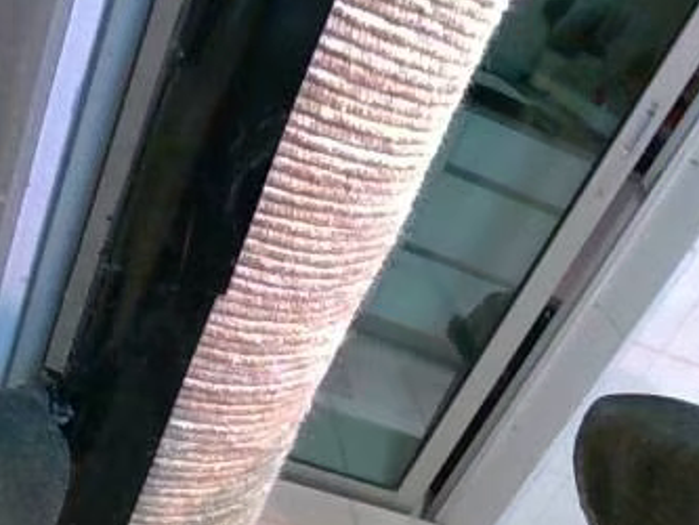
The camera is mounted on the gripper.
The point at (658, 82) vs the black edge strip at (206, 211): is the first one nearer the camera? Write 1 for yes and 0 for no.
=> 0
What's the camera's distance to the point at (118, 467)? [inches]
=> 3.6 in
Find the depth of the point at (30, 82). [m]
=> 0.091 m
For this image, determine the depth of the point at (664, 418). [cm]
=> 9.2 cm
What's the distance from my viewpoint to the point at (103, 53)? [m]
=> 0.086 m
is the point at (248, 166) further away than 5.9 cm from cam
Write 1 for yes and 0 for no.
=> 1
